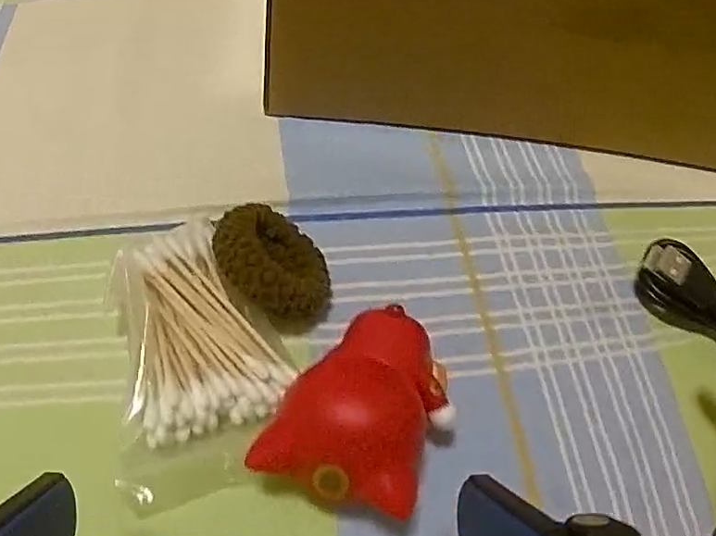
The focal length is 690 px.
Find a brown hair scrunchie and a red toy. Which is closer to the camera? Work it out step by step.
Brown hair scrunchie: at (269, 260), depth ≈ 23.9 cm
Red toy: at (345, 431), depth ≈ 19.2 cm
Depths: 19.2 < 23.9
Closer to the camera: red toy
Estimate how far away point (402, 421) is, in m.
0.196
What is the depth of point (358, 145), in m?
0.300
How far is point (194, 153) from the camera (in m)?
0.293
